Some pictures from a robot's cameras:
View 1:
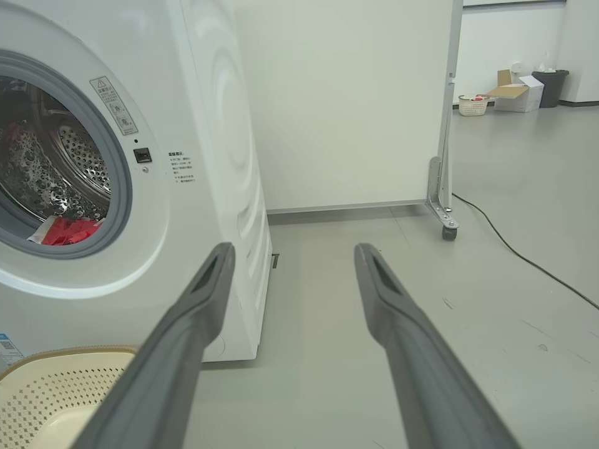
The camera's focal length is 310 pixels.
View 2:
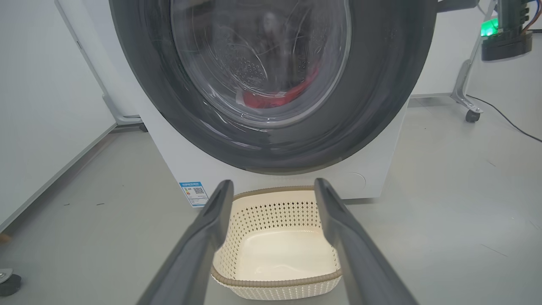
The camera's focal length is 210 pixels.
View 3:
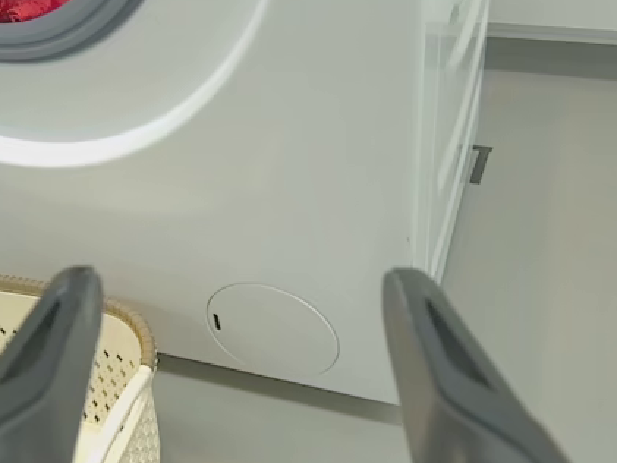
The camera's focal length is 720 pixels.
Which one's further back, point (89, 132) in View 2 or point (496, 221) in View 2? point (89, 132) in View 2
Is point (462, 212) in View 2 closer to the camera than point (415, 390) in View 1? No.
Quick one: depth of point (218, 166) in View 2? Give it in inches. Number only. 21.0
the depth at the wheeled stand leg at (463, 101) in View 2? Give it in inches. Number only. 37.3
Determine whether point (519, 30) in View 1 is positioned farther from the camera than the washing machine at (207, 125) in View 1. Yes.
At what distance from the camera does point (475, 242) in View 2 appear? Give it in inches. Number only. 19.4
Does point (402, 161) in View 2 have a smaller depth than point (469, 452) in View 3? No.
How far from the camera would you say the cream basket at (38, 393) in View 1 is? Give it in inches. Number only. 20.0
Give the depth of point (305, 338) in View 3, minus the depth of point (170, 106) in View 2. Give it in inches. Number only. 6.1
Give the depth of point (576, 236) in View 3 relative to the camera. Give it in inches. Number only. 31.3
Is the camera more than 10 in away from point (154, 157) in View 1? Yes.
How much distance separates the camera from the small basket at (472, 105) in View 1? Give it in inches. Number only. 104.0
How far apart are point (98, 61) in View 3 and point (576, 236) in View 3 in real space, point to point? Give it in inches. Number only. 21.2
